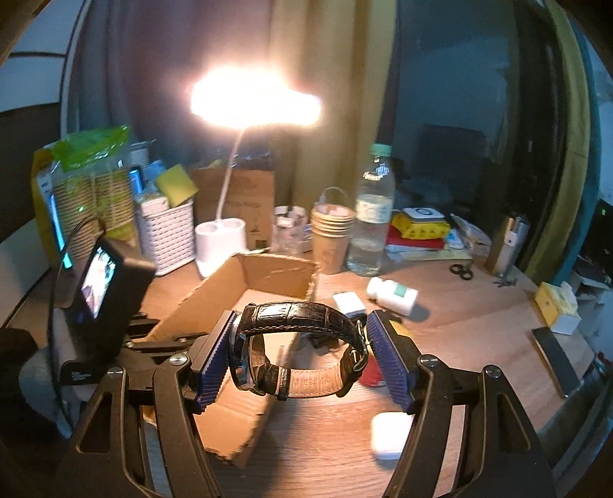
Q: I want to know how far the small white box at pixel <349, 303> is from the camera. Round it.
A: About 0.32 metres
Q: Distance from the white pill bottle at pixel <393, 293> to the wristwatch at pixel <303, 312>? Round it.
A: About 0.27 metres
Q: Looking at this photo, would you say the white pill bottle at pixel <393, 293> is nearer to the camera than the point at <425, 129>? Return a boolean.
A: True
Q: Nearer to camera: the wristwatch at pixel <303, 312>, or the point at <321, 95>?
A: The wristwatch at pixel <303, 312>
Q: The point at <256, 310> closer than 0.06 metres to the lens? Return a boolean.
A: False
